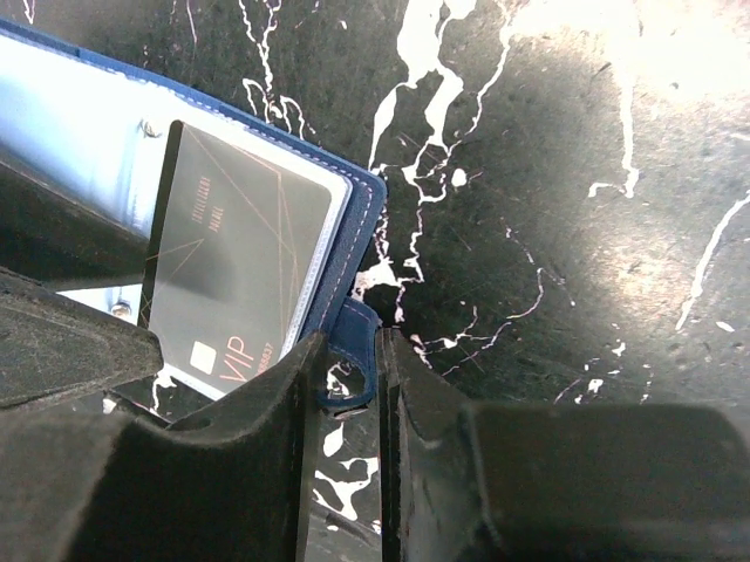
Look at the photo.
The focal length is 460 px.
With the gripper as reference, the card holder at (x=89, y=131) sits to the left.
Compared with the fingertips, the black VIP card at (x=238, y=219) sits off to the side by three centimetres to the left.
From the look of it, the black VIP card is fourteen centimetres from the camera.
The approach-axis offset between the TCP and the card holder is five centimetres.
